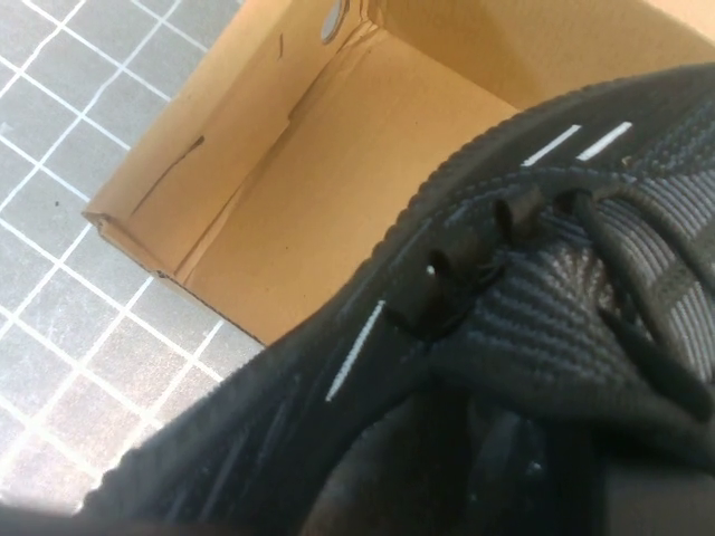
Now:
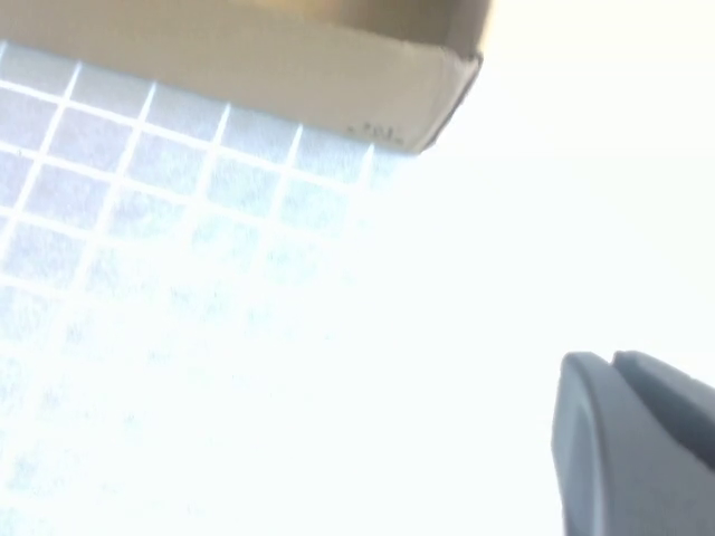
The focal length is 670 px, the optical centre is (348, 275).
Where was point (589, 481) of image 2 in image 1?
on the gripper
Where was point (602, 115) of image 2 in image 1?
out of view
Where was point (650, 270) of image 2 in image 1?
out of view
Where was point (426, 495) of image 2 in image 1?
out of view
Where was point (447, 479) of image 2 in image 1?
out of view
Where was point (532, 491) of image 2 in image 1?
out of view
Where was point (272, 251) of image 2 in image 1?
out of view
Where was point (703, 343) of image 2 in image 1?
out of view
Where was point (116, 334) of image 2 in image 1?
out of view
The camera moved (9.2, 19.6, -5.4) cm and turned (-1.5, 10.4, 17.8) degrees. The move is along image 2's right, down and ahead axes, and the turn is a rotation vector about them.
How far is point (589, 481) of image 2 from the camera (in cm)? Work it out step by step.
Same point in image 1: it moves with the camera, so can't triangulate
Depth by eye ≈ 7.7 cm
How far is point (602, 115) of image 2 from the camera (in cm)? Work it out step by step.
Same point in image 1: out of view, so can't triangulate
Depth by eye ≈ 47.2 cm
